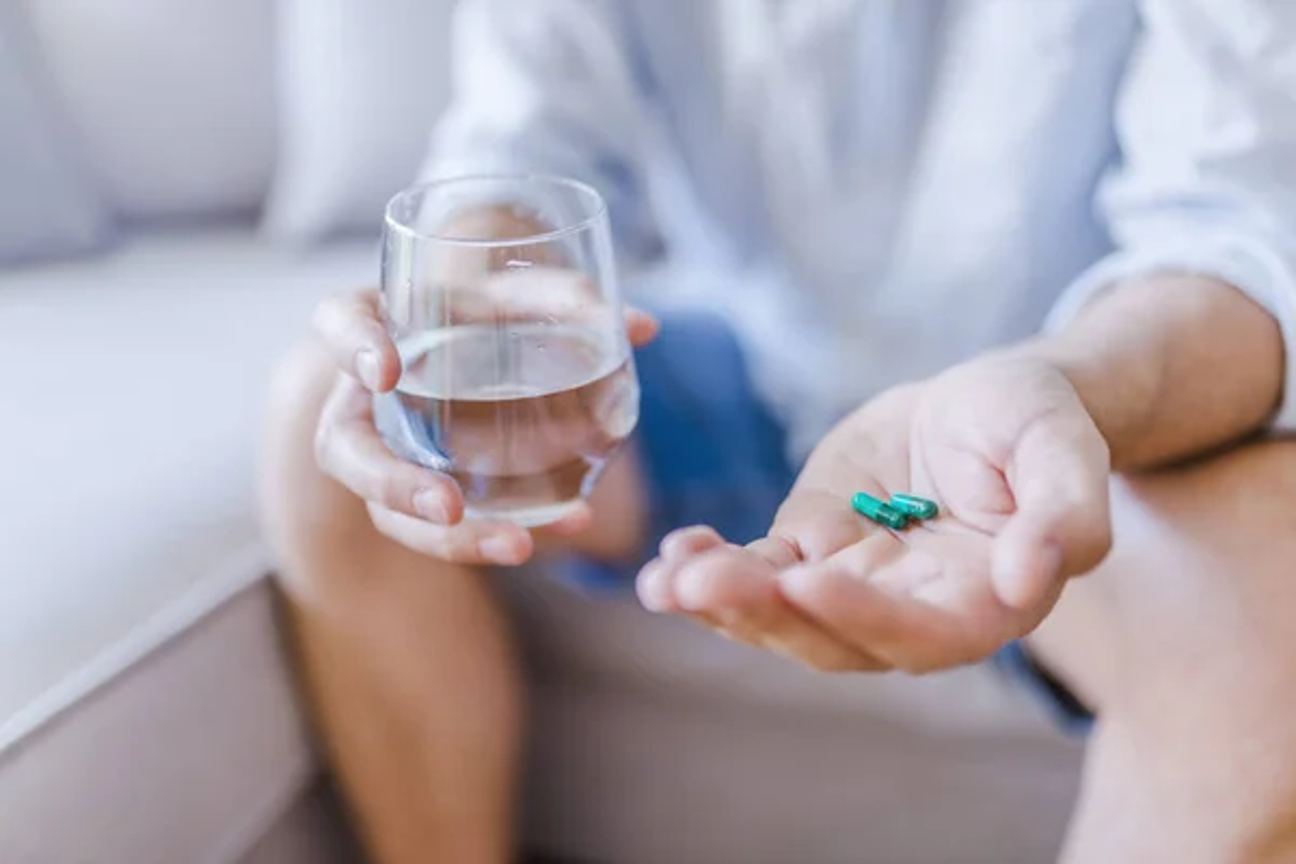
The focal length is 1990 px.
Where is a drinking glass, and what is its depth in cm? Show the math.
Location: (506, 340)
Edge pixels: (484, 180), (532, 525)
Span in pixels = sqrt((532 - 484)**2 + (525 - 180)**2) = 348 px
True span ~ 10.3 cm
Depth = focal length * true span / span in pixels = 1990 * 10.3 / 348 = 58.9 cm
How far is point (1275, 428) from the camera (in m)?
0.677
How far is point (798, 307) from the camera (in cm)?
85.0
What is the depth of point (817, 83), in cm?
81.6
